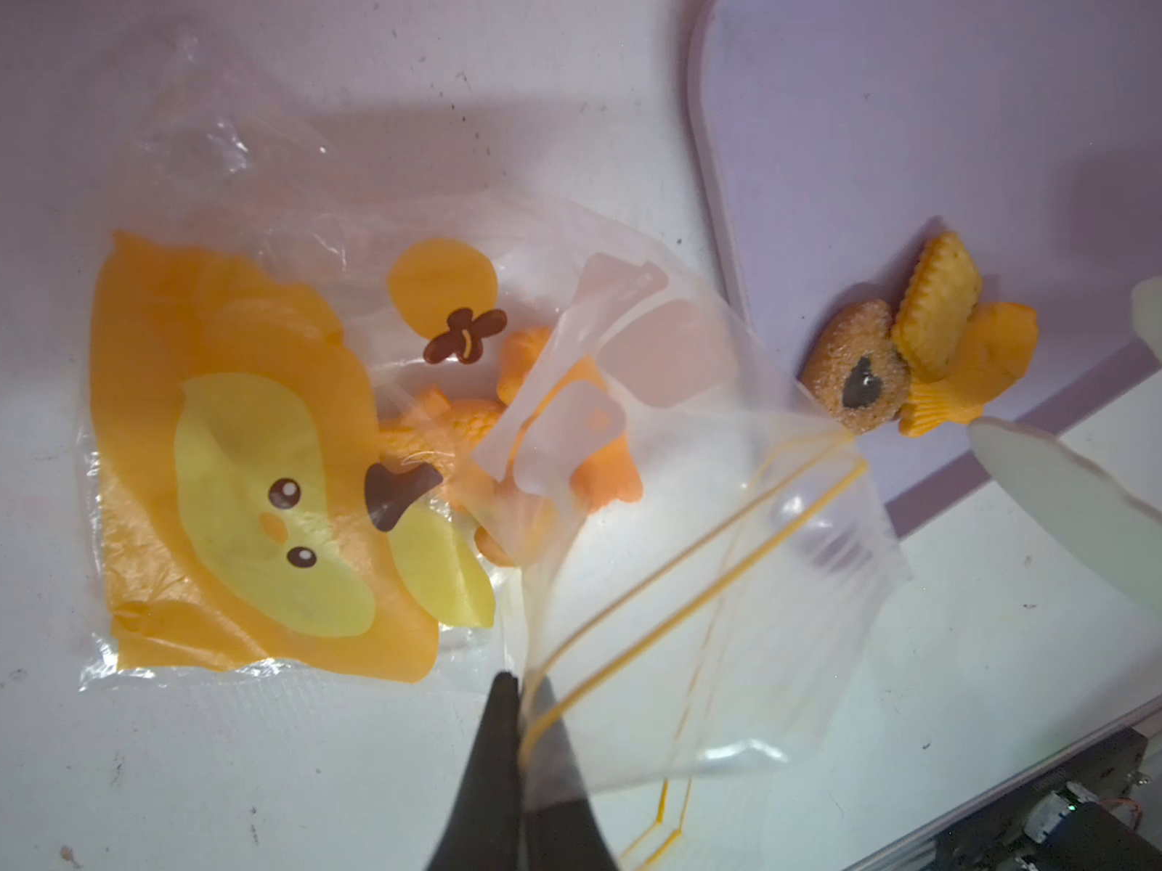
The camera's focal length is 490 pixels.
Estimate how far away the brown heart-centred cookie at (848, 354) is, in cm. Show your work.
Actual size ≈ 5.0 cm
Edge pixels: (836, 314), (871, 429)
Size in pixels = √((871 - 836)² + (429 - 314)²) = 120 px
Depth = focal length × actual size / size in pixels = 490 × 5.0 / 120 = 20.4 cm
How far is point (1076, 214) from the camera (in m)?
0.216
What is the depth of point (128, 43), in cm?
11.3
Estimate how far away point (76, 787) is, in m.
0.159
